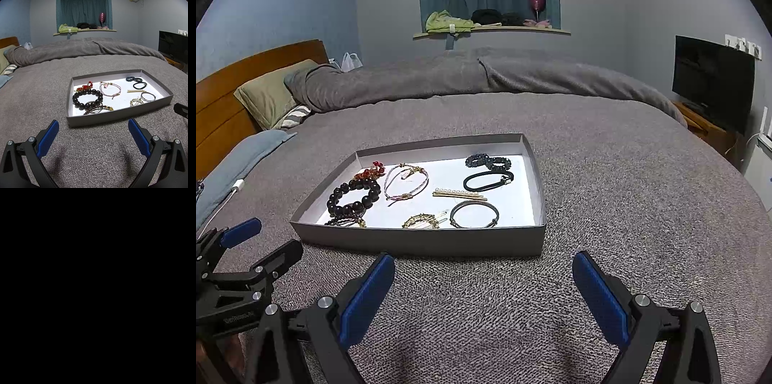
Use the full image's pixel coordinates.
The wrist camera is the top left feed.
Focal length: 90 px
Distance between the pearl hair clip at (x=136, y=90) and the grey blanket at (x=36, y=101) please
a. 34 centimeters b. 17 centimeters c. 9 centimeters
a
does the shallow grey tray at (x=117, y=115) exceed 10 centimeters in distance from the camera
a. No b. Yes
b
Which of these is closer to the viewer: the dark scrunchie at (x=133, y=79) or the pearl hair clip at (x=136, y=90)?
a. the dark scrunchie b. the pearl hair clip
b
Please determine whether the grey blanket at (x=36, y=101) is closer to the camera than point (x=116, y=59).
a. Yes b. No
a
